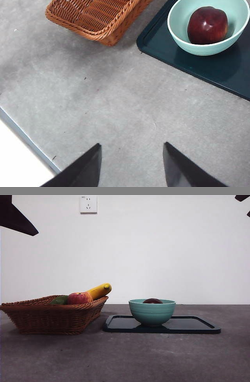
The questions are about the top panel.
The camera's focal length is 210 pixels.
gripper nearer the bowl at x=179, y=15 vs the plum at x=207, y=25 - the plum
